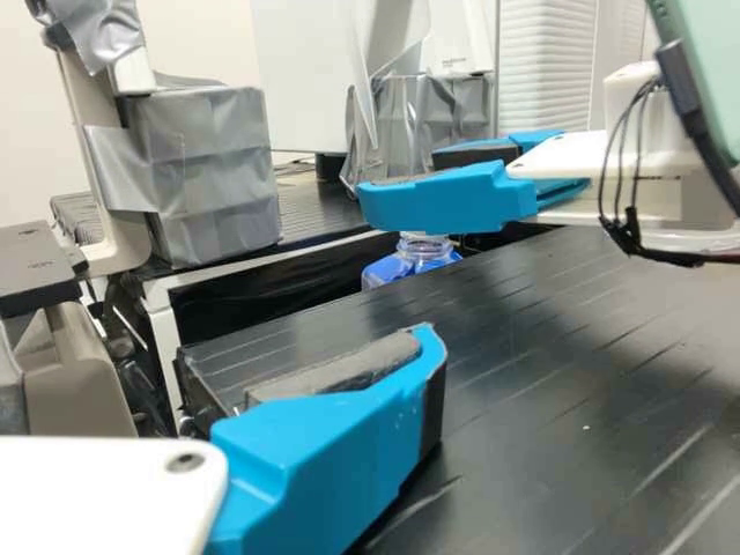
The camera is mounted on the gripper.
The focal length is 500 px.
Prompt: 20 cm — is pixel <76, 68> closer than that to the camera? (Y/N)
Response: N.

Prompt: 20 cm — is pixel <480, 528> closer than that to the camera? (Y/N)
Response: Y.

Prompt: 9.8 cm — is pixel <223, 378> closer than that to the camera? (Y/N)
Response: N.

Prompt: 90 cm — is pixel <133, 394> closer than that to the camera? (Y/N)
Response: Y.

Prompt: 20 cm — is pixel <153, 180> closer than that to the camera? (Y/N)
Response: N.

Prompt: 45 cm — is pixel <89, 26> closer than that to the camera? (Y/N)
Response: Y.

